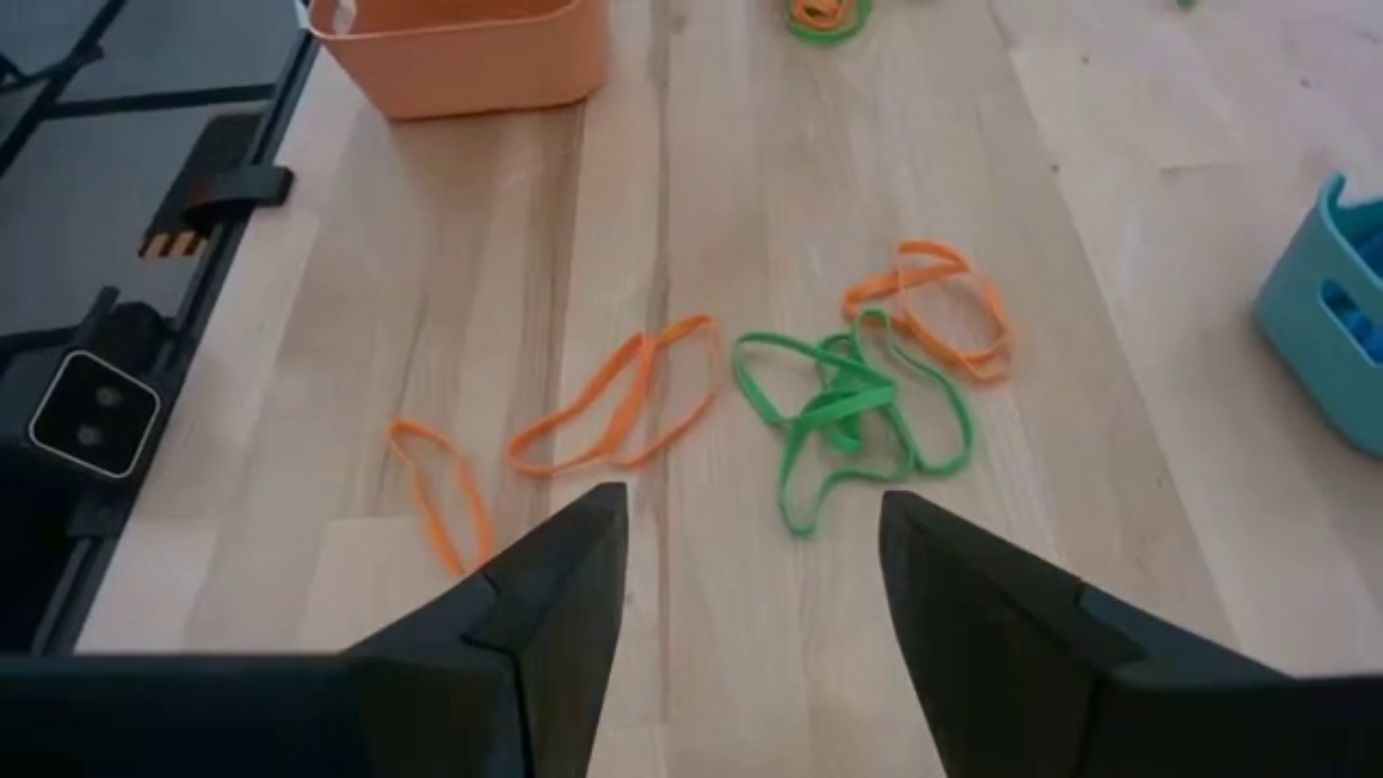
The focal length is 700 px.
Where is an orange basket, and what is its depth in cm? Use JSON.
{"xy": [444, 57], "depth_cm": 36.0}
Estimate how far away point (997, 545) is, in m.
0.09
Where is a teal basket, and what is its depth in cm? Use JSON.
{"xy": [1319, 305], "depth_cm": 24.3}
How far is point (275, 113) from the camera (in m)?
0.42
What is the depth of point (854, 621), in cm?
24.2
